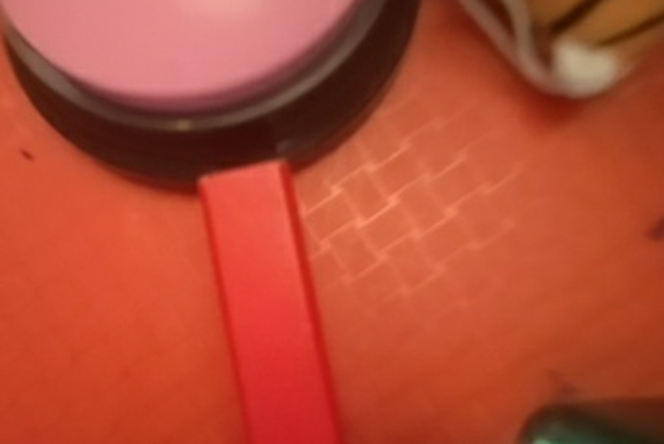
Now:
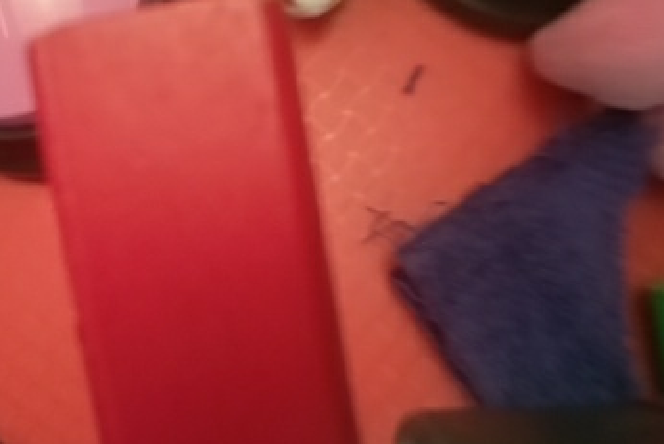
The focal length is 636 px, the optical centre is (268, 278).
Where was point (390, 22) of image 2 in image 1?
[661, 136]
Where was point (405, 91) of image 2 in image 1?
[654, 234]
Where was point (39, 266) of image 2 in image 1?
[93, 288]
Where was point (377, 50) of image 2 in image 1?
[631, 167]
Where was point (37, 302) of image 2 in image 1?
[74, 333]
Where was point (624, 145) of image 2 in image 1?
out of view
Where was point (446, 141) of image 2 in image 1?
out of view
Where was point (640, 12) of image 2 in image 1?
out of view
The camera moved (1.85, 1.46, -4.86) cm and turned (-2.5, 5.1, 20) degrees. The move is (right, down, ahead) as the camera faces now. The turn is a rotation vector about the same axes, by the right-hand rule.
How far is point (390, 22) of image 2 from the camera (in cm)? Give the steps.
In image 1: (661, 136)
Lens distortion: too large to triangulate
Depth by eye ~ 17.7 cm
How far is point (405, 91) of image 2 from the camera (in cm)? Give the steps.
In image 1: (654, 234)
Lens distortion: too large to triangulate
Depth by eye ~ 17.7 cm
